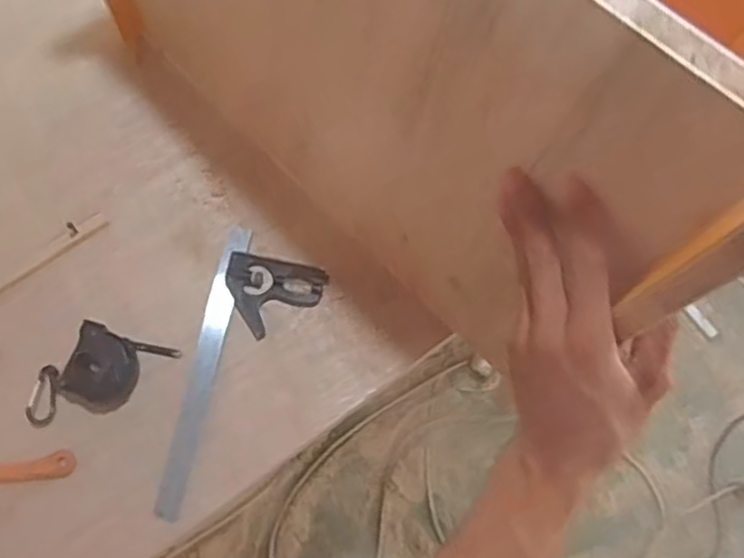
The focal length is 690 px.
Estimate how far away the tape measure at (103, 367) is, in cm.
69.4
